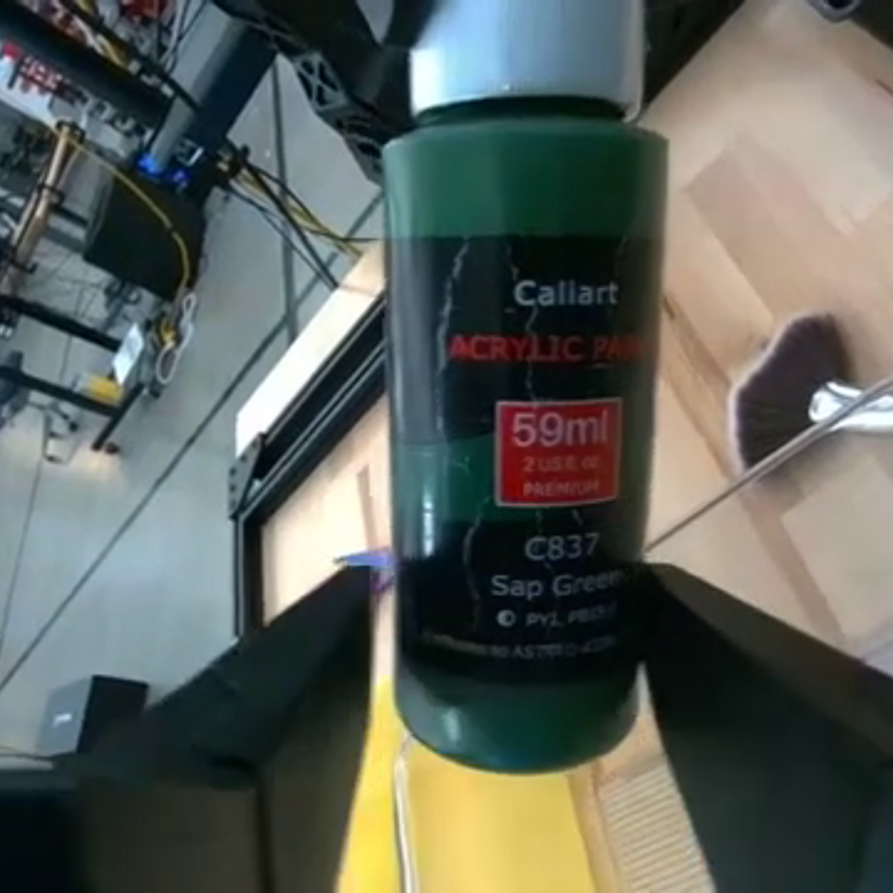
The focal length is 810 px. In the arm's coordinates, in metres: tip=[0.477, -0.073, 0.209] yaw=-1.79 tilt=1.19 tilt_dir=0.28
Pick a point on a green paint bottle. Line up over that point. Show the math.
Green paint bottle: pixel (522, 373)
Going straight down, the gripper lands at: (510, 594)
Offset right in the picture ≈ 0.027 m
Offset up in the picture ≈ 0.009 m
Picture right, in the arm's axes = (cos(yaw), sin(yaw)) = (cos(-1.79), sin(-1.79)) = (-0.217, -0.976)
Picture up, in the arm's axes = (-sin(yaw), cos(yaw)) = (0.976, -0.217)
Move = offset right × picture right + offset up × picture up = 0.027 × (-0.217, -0.976) + 0.009 × (0.976, -0.217) = (0.003, -0.028) m
New position = tip + move = (0.477, -0.073) + (0.003, -0.028) = (0.480, -0.101) m
Length of the move = √(0.003² + (-0.028)²) = 0.028 m
Lined up already (within 0.02 m)? 0.028 ≥ 0.02, so no
